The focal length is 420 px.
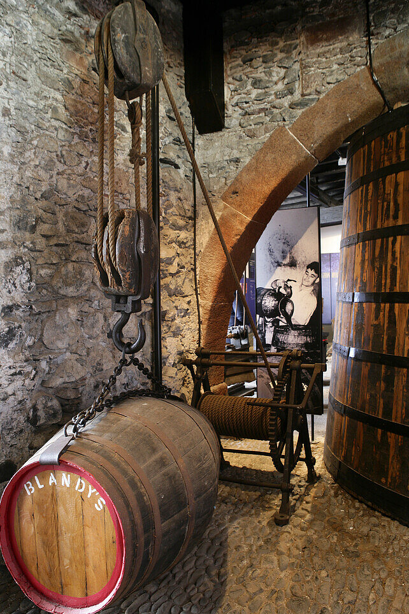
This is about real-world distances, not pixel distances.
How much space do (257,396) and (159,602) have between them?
2.59 metres

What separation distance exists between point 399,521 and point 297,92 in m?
2.85

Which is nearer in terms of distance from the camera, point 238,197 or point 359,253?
point 359,253

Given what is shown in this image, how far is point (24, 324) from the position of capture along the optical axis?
2.12 metres

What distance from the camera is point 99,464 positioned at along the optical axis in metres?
1.43

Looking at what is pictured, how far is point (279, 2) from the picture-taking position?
3114 millimetres

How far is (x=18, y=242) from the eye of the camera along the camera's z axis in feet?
6.87

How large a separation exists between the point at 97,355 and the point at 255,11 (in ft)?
9.30

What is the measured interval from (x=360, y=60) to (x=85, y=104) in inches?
74.9

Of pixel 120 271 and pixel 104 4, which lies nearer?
pixel 120 271

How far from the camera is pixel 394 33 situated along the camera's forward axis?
277cm

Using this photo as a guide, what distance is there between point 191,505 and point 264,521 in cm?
101

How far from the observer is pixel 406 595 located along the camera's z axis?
5.90 ft

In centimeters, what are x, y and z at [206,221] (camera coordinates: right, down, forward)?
(1, -69, 339)

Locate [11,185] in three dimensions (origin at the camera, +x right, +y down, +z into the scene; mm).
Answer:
(-954, -601, 2074)

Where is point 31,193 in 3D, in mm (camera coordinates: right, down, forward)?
(-895, -589, 2170)

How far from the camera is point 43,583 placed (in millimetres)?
1511

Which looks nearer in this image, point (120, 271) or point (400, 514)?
point (120, 271)

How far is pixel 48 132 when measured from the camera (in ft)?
7.40

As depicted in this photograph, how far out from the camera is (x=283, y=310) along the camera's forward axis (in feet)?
13.5

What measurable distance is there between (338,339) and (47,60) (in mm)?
2409

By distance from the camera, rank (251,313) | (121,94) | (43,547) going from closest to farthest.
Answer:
(43,547)
(121,94)
(251,313)

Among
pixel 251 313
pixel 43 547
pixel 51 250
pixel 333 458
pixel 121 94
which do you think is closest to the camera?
pixel 43 547
